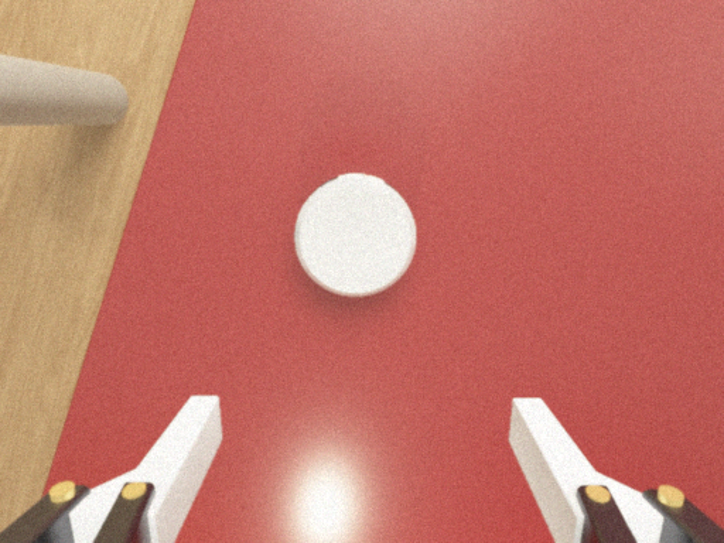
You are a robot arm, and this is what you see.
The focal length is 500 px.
Q: Of the two, the can at 355,235 and the spot at pixel 122,168, which one is farther back?
A: The spot at pixel 122,168
Q: Is the spot at pixel 161,349 farther from the camera than the spot at pixel 441,2, or is it the other way around?
A: The spot at pixel 161,349
Q: Distance of the spot at pixel 161,349 relative to the can at 355,235? (Unit: centimetres)
A: 19 cm
Q: the spot at pixel 508,50 further from lens than the spot at pixel 270,463
Yes or no?
A: No
Q: What depth would a depth sensor at the camera report for the spot at pixel 328,415? (Unit: centimetres)
A: 43 cm
Q: Roughly how far is the spot at pixel 480,333 from the spot at pixel 328,415 in the actual scene? (Unit: centimetres)
A: 15 cm
Q: Could you tell me how far apart the spot at pixel 441,2 and the spot at pixel 122,168 really are? (Unit: centimetres)
A: 81 cm
